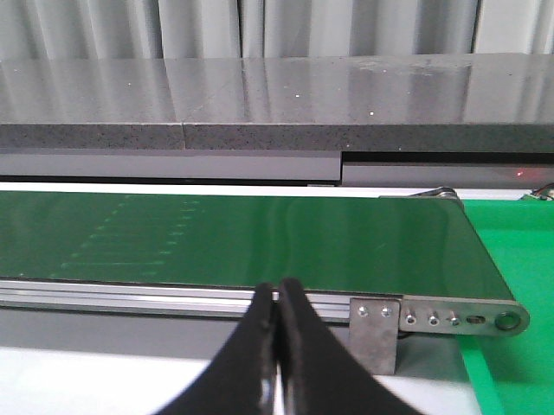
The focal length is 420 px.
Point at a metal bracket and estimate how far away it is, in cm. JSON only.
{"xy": [374, 316], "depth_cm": 28.9}
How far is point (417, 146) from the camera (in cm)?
55.5
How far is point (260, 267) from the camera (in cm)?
32.4
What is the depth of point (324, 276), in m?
0.309
